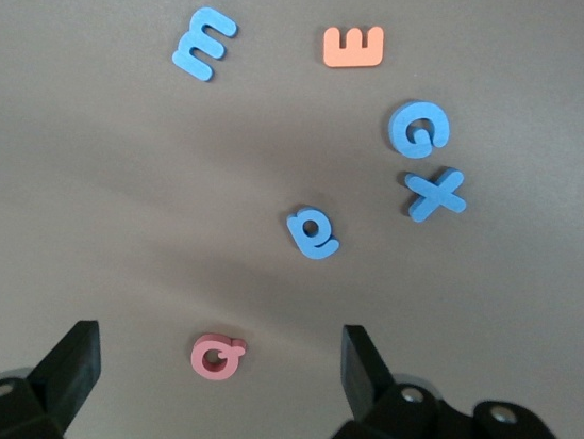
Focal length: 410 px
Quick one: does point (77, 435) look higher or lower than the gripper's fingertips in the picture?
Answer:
lower
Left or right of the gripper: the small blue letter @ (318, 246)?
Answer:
right
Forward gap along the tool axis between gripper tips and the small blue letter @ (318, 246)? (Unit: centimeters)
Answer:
9.5
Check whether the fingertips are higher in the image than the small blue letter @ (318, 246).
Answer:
no
